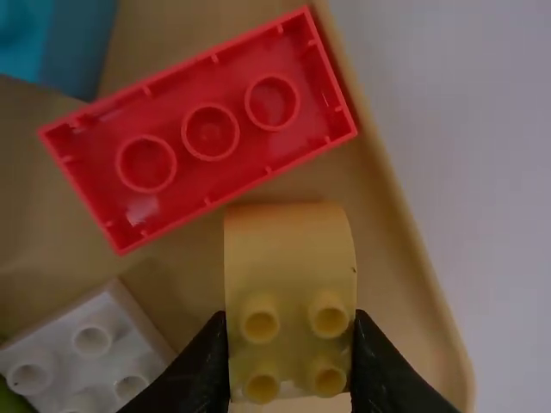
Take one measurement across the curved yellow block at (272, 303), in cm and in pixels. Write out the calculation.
Actual span ≈ 3.2 cm
Edges: (226, 306), (356, 300)
Span in the image = √((356 - 226)² + (306 - 300)²) = 130 px
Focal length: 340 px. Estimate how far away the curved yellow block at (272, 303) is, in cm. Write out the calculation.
Distance from the camera = focal length · actual span / span in the image = 340 · 3.2 / 130 = 8.4 cm
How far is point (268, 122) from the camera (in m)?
0.08
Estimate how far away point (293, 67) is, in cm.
8.3
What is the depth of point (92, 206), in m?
0.07
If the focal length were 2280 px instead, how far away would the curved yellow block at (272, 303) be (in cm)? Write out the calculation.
Distance from the camera = focal length · actual span / span in the image = 2280 · 3.2 / 130 = 56.1 cm
